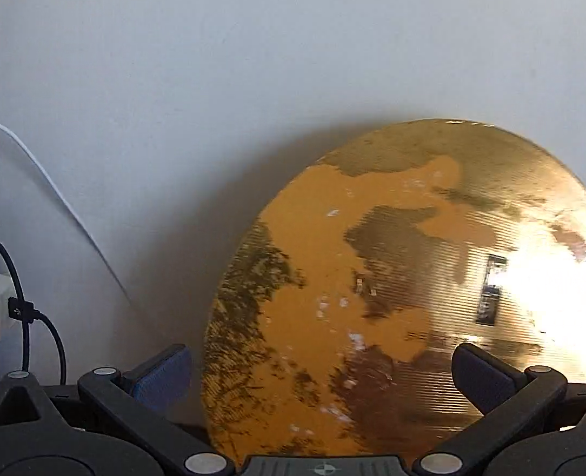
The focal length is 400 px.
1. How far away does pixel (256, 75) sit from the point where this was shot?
About 10.7 inches.
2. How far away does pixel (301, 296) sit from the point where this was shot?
About 9.6 inches.
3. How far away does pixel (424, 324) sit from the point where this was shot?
About 9.8 inches.
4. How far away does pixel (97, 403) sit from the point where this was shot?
About 3.1 inches.
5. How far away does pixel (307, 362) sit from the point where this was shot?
About 9.6 inches.
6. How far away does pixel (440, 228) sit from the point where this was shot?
About 9.9 inches.
